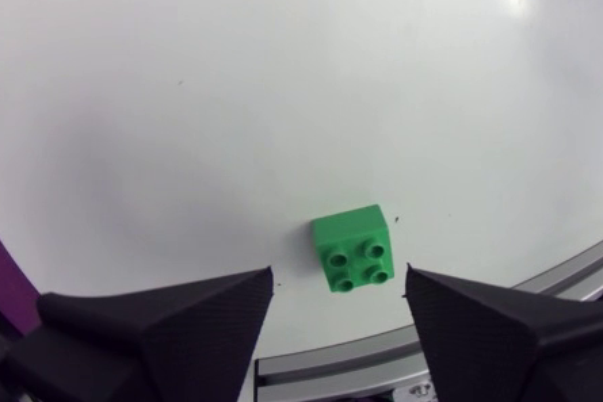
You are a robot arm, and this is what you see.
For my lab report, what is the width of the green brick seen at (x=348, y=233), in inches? 1.2
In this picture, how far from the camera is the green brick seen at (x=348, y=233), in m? 0.130
